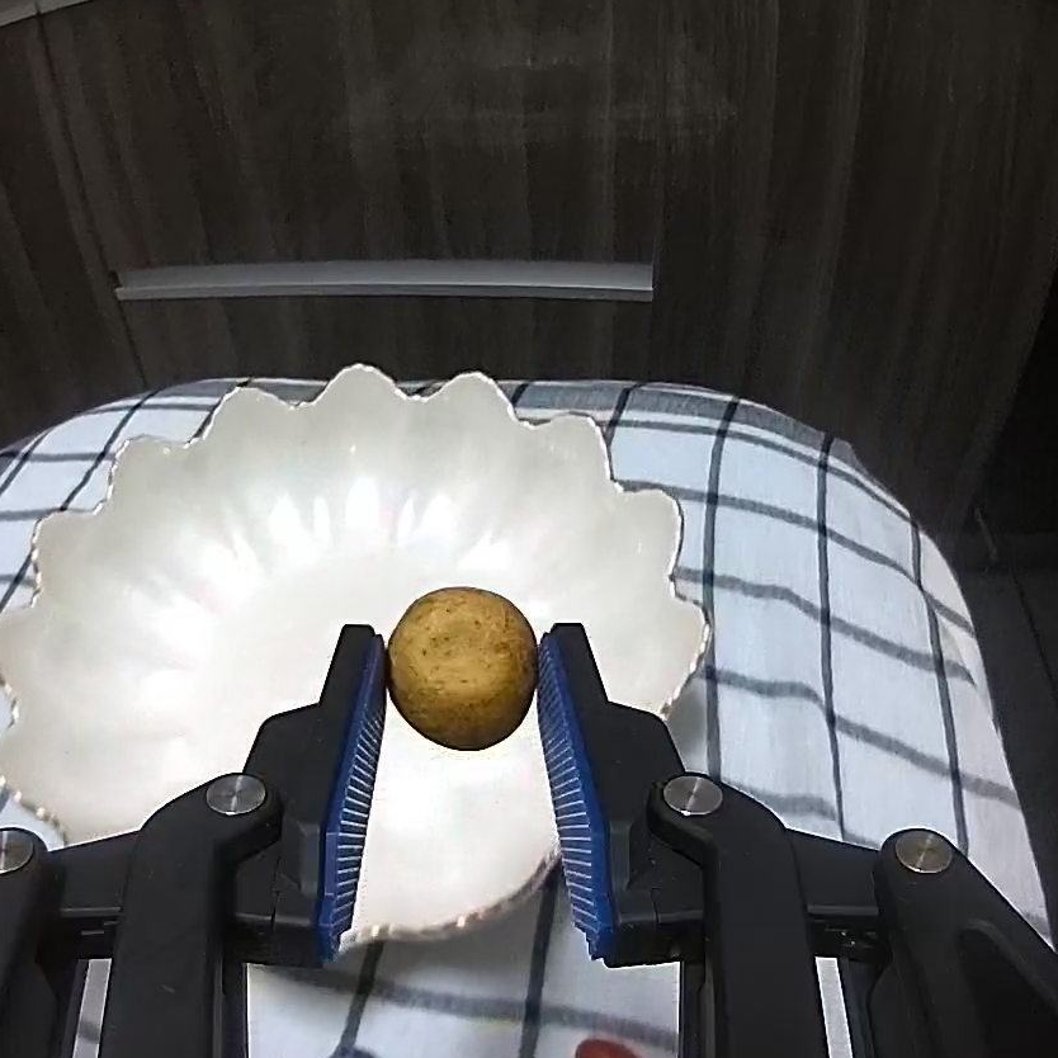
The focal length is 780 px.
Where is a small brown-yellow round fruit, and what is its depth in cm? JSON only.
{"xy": [459, 652], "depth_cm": 11.6}
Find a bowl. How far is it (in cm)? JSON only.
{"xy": [184, 613], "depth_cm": 35.5}
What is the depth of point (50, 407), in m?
0.968
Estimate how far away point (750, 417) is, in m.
0.440
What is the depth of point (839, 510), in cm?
37.2
